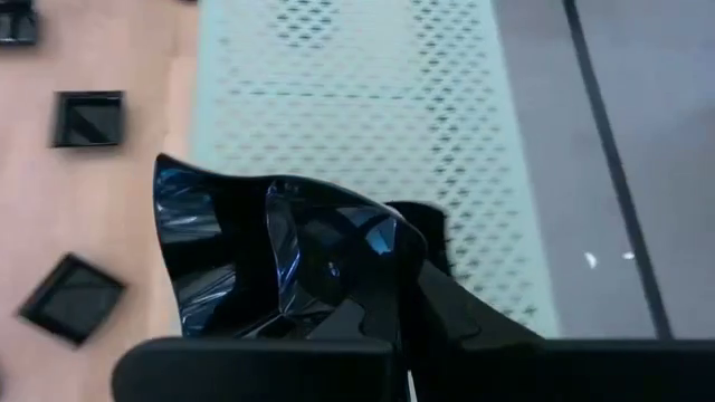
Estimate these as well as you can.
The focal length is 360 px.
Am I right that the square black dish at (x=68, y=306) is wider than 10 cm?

no

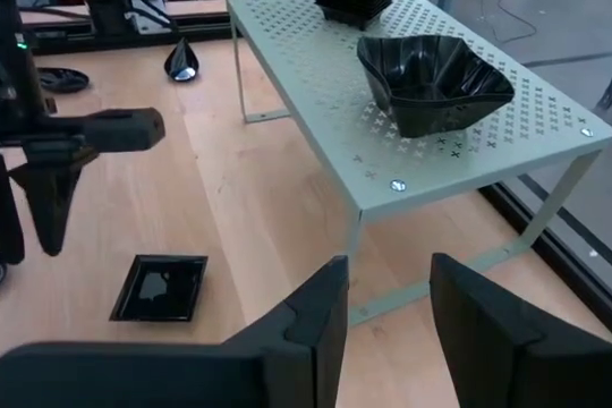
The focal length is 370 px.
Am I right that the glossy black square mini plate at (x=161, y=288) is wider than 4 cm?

yes

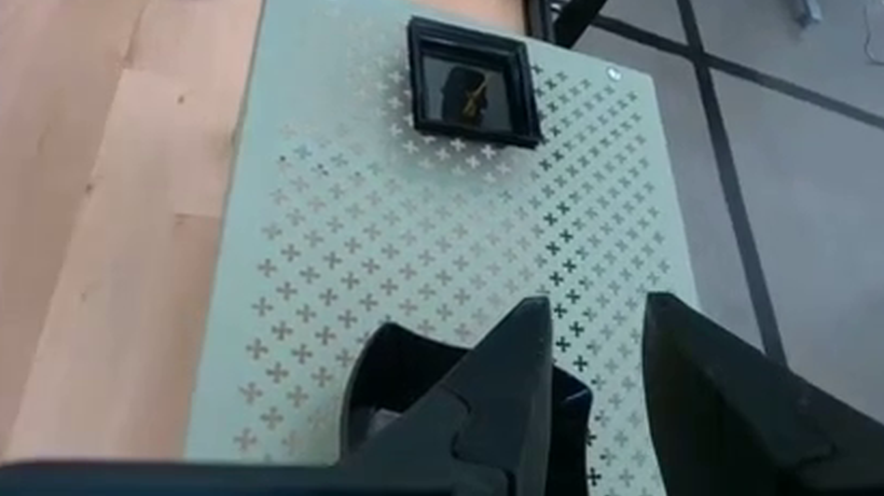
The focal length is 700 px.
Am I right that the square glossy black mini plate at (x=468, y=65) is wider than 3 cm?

yes

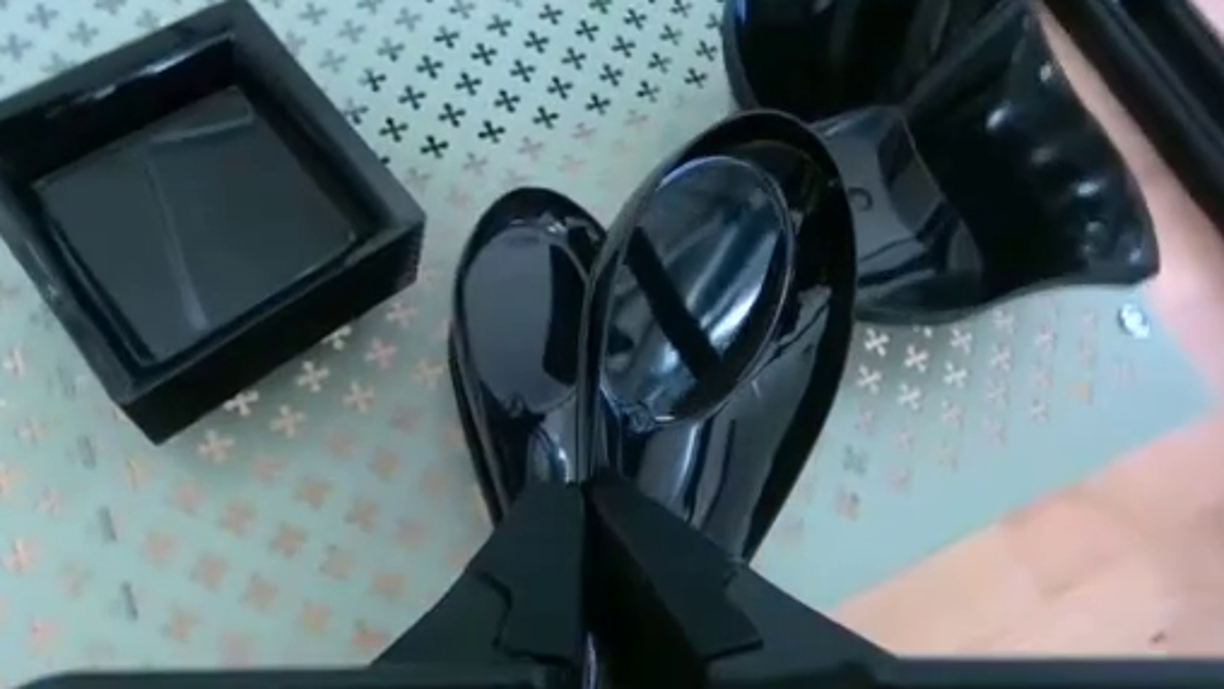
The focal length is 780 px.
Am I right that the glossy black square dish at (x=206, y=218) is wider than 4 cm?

yes

